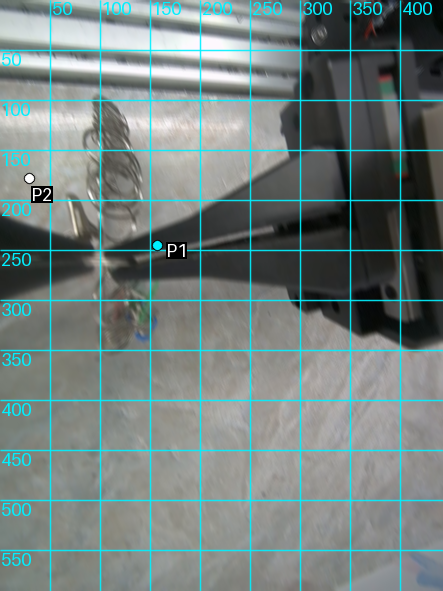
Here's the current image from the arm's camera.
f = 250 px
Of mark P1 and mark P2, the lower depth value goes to mark P1.
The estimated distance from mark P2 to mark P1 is 192 millimeters.
